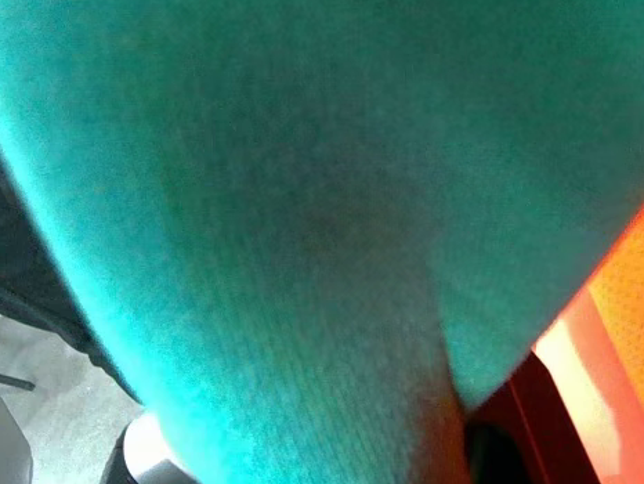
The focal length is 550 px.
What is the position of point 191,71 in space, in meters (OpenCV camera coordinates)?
(-0.012, -0.016, 0.050)

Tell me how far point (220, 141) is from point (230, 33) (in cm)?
1.0

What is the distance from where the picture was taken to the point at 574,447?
0.207 ft

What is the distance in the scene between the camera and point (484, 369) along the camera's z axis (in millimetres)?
63

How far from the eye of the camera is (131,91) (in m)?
0.048

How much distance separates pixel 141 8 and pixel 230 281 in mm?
26

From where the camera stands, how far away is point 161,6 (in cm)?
4.8

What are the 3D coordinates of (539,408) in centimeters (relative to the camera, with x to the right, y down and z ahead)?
(2.5, 1.9, 6.4)

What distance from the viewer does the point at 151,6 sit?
0.048m

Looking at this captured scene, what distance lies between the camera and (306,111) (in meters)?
0.053

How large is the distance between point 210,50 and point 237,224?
1.6 centimetres

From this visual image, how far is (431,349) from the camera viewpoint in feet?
0.190

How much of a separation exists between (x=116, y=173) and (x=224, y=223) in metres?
0.011

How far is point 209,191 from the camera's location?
0.051m

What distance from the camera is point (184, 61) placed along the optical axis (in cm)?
4.9

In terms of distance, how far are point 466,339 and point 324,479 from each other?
0.021 metres

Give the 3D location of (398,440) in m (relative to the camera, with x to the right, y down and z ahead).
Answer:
(0.008, 0.020, 0.057)

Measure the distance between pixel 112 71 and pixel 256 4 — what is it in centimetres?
1.5
